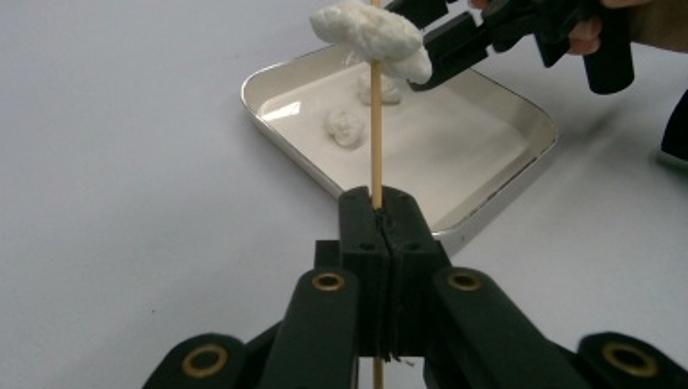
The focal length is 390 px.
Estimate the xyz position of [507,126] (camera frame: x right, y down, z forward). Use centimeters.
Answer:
(10.8, -4.5, 25.9)

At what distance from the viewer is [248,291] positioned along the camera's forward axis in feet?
0.526

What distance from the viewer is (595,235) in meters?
0.206

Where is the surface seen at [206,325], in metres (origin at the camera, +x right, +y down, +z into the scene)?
(-0.053, 0.051, 0.149)

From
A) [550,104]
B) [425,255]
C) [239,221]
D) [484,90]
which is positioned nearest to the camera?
[425,255]

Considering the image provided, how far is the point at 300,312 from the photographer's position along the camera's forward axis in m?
0.062

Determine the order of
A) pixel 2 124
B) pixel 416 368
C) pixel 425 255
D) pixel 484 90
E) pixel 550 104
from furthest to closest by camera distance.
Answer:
pixel 550 104
pixel 484 90
pixel 2 124
pixel 416 368
pixel 425 255

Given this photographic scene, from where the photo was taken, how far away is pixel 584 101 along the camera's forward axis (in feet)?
0.977

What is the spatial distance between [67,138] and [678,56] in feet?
1.641

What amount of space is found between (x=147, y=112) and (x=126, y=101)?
0.018 meters

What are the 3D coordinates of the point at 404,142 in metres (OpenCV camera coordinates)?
(0.036, -0.031, 0.235)

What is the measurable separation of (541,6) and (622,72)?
107 mm

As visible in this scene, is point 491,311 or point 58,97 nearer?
point 491,311

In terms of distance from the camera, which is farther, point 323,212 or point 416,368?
point 323,212

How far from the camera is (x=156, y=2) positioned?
32.1 cm

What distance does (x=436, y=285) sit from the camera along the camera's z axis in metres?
0.069

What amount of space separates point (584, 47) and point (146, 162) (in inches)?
9.61

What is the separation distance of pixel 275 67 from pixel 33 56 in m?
0.164

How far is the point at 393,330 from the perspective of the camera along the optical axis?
0.078 m

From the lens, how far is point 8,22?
274mm

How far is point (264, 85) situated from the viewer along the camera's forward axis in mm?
239

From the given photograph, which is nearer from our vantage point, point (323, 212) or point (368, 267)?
point (368, 267)

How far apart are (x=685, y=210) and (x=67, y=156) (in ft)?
1.125
